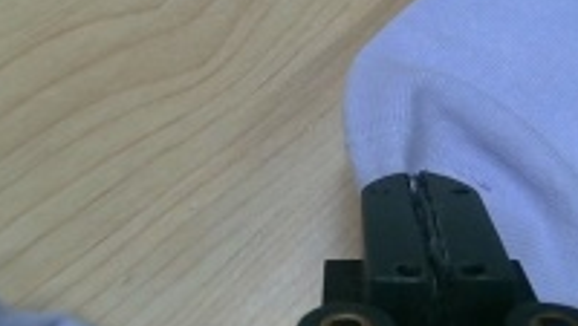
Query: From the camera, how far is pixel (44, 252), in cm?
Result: 15.8
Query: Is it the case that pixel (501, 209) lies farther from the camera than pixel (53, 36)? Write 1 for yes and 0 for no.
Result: 0
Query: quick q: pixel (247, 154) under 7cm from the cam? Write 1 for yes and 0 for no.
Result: 0
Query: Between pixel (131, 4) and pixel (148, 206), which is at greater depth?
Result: pixel (131, 4)
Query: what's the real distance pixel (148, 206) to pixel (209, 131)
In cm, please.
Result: 2.5
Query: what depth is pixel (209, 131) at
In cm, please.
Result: 17.0
